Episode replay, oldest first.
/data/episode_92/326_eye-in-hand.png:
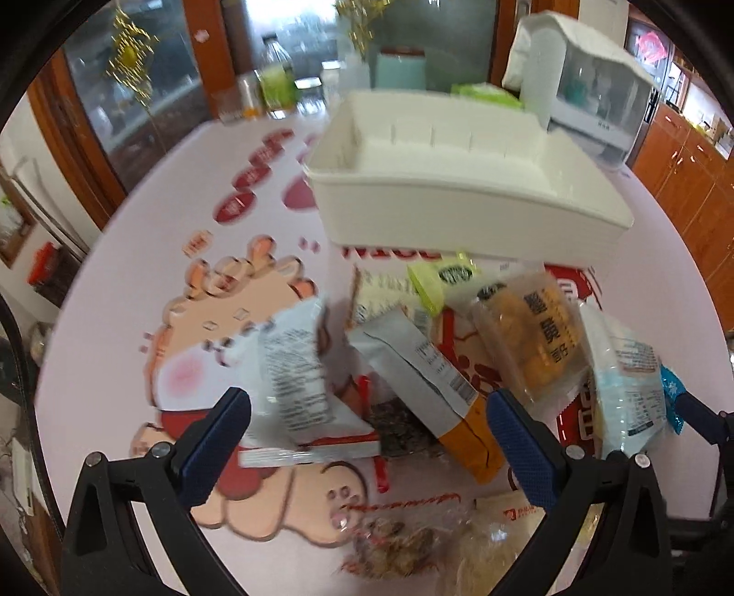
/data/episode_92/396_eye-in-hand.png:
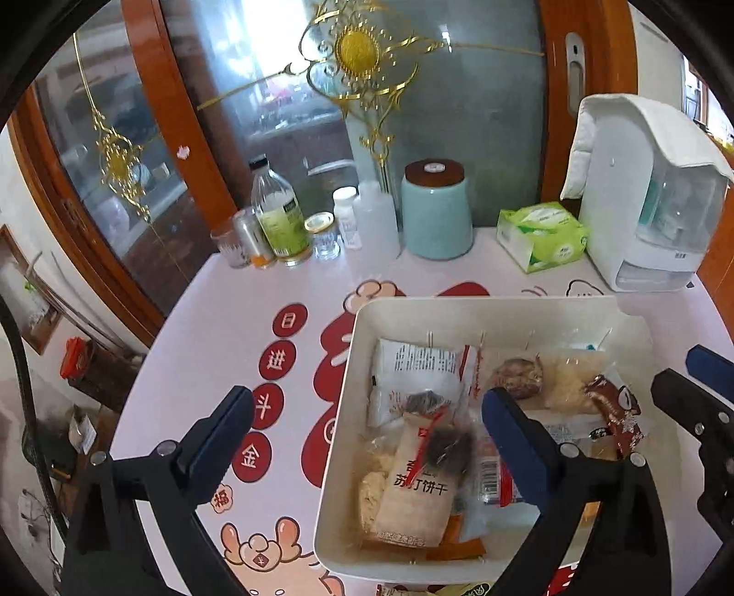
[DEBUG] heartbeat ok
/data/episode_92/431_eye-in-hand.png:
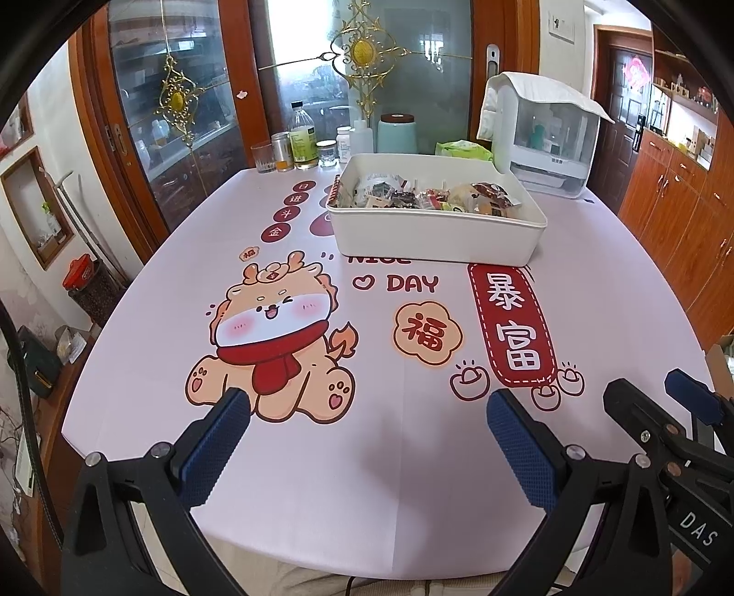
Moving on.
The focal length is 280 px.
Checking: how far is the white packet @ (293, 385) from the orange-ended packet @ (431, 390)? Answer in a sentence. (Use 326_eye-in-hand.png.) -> The 3D distance between the white packet @ (293, 385) and the orange-ended packet @ (431, 390) comes to 7.7 cm.
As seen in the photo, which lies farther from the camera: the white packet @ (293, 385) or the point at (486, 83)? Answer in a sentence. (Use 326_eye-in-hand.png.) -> Of the white packet @ (293, 385) and the point at (486, 83), the one with the larger depth is the point at (486, 83).
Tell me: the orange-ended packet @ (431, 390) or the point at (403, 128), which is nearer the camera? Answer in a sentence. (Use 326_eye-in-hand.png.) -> Between the orange-ended packet @ (431, 390) and the point at (403, 128), the lens is nearest to the orange-ended packet @ (431, 390).
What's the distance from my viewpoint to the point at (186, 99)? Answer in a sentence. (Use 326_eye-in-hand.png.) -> Along the camera's viewing axis, the point at (186, 99) is 111.4 cm out.
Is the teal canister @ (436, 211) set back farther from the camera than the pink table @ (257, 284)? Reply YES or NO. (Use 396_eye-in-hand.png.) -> NO
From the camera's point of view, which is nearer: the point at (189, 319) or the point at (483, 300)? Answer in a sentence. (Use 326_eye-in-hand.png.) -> Looking at the point at (189, 319) and the point at (483, 300), the camera sits closer to the point at (483, 300).
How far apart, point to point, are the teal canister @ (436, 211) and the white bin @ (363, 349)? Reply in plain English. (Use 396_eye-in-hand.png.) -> Straight-line distance, the teal canister @ (436, 211) to the white bin @ (363, 349): 22.1 cm.
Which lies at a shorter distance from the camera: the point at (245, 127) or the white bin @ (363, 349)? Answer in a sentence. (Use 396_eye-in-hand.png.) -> The point at (245, 127) and the white bin @ (363, 349) differ in depth, and the closer of them is the white bin @ (363, 349).
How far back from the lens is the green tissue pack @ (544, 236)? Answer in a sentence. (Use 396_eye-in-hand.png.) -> The depth at the green tissue pack @ (544, 236) is 33.5 cm.
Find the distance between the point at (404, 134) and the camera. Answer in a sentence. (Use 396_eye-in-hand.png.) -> The z-distance from the camera to the point at (404, 134) is 39.4 cm.
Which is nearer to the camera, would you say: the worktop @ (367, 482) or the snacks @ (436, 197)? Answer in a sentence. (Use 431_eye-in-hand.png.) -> In the comparison between the worktop @ (367, 482) and the snacks @ (436, 197), the closer to the camera is the worktop.
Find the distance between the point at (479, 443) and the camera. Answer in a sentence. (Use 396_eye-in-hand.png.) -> The picture puts the point at (479, 443) at a depth of 20.5 cm.
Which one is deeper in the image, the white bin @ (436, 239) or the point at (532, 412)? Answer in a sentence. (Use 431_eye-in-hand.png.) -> Comparing how far the point at (532, 412) and the white bin @ (436, 239) are from the camera, the farther is the white bin @ (436, 239).
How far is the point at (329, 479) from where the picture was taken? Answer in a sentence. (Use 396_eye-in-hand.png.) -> The depth of the point at (329, 479) is 17.4 cm.
